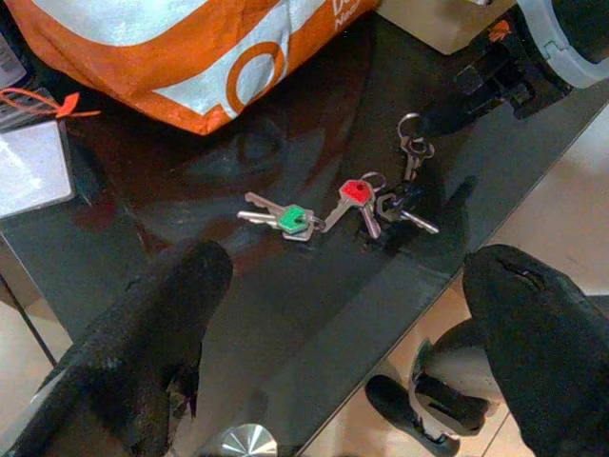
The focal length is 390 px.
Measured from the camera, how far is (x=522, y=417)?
0.073 metres

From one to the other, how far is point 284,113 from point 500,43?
16.2cm

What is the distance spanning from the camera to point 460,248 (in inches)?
10.07

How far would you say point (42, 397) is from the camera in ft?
0.176

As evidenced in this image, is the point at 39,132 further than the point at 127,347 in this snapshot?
Yes

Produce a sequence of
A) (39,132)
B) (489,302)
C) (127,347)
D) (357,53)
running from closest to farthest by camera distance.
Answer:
(127,347), (489,302), (39,132), (357,53)

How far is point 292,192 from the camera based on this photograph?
10.63 inches

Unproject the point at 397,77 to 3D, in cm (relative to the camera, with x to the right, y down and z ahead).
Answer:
(7.9, -13.8, 33.6)

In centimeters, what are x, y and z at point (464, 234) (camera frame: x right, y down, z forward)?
(10.7, 0.0, 26.1)

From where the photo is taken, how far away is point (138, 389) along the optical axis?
0.202 ft

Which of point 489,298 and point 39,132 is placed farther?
point 39,132

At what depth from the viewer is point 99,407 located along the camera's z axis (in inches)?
2.17

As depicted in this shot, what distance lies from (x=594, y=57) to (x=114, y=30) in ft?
0.808

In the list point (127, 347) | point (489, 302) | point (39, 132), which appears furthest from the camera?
point (39, 132)

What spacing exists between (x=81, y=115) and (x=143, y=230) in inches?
4.69

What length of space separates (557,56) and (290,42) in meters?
0.176

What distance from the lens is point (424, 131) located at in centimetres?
29.5

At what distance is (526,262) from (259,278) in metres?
0.173

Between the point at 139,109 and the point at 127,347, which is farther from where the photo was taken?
the point at 139,109

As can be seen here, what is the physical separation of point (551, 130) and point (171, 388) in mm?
346

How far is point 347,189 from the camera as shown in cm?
26.5

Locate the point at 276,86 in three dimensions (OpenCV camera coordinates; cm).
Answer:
(-2.6, -12.5, 32.3)

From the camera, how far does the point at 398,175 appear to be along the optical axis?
0.281 m
